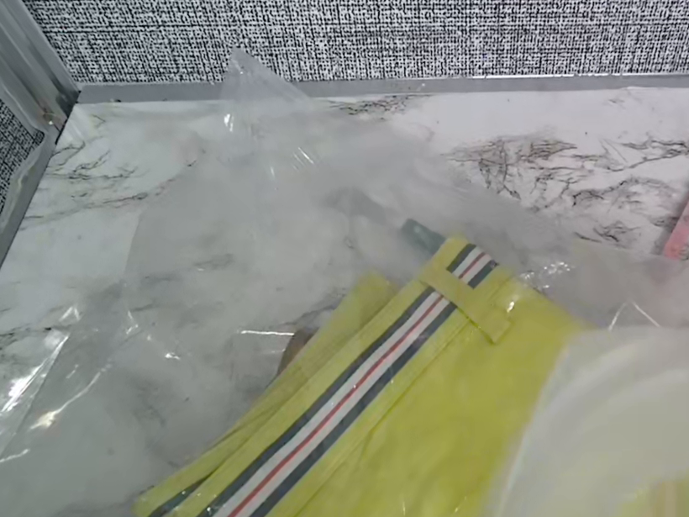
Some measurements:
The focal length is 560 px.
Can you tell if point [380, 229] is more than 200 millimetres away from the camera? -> yes
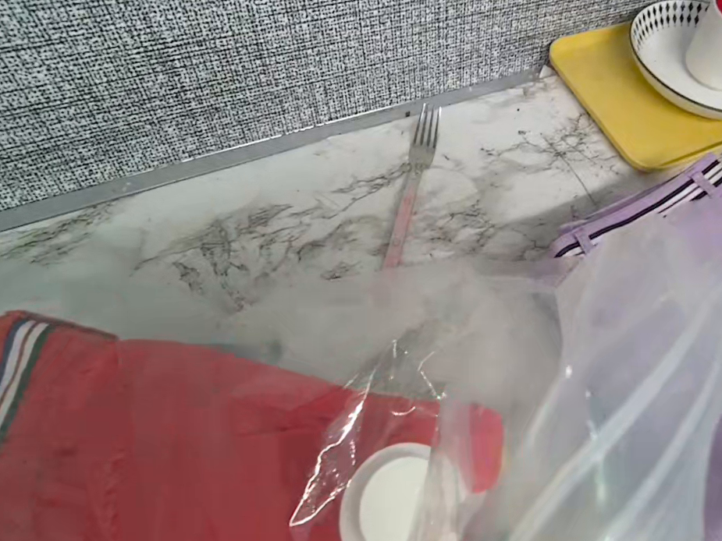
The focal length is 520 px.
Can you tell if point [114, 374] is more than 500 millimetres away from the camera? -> no
